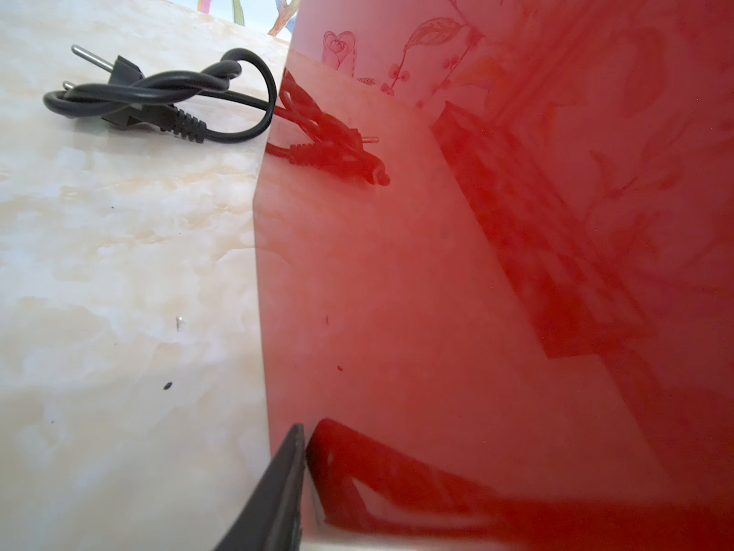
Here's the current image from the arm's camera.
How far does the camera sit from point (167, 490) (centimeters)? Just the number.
11.7
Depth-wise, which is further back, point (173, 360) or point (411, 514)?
point (173, 360)
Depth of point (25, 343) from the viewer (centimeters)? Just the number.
12.2
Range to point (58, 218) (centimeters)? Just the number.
15.1
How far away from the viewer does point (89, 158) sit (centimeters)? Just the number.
17.5
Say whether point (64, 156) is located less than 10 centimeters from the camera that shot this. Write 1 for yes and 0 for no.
0
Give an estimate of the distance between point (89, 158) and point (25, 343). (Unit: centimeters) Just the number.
10.7
